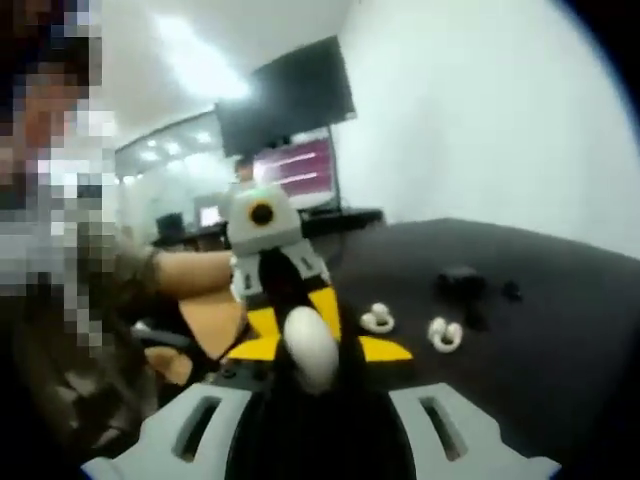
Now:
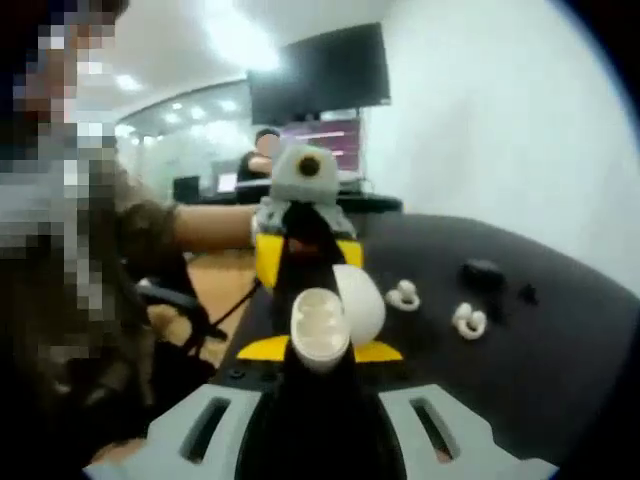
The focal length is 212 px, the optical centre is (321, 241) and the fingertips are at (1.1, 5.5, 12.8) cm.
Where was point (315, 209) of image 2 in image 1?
[283, 252]
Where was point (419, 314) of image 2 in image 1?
[395, 333]
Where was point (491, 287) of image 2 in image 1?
[467, 294]
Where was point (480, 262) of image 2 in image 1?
[455, 269]
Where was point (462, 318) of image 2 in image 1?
[437, 332]
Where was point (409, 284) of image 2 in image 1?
[382, 306]
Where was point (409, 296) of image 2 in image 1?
[383, 318]
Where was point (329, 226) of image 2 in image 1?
[298, 270]
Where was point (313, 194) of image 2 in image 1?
[275, 239]
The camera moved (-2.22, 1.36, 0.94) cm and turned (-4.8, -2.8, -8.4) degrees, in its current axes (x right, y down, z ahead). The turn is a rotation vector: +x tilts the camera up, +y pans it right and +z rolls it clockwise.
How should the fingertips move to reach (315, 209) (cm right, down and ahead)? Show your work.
Same point in image 1: (283, 252)
Lens distortion: small
Corrected for the turn = (283, 252) rotated by (4.8, 2.8, 8.4) degrees = (294, 229)
Shift in x = 294 - 315 = -21 px
Pixels from centre = 294 - 321 = -27 px
Depth = (focal length × move right - pixels from centre × move ahead) / shift = (212 × (-2.22) - (-27) × 0.94) / (-21) = (-470.64 - (-25.38)) / (-21) = -445.26 / (-21) = 21.2 cm
Right of the camera = (x - centre x) × depth / focal length = (315 - 321) × 21.2 / 212 = -0.6 cm
Down from the camera = (y - centre y) × depth / focal length = (209 - 241) × 21.2 / 212 = -3.2 cm
Offset = (right, down, depth) - fingertips = (-0.6, -3.2, 21.2) - (1.1, 5.5, 12.8) = (-1.7, -8.7, 8.4) cm
If I closed now, would that point be between the fingertips? no
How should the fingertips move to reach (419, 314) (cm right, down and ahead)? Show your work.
Same point in image 1: (395, 333)
Lens distortion: too large to triangulate
Estimated depth ≈ 15.4 cm
Right of the camera ≈ 8.1 cm
Down from the camera ≈ 6.1 cm
Offset = (right, down, depth) - fingertips = (8.1, 6.1, 15.4) - (1.1, 5.5, 12.8) = (7.0, 0.6, 2.6) cm
If I closed now, would that point be between the fingertips? no
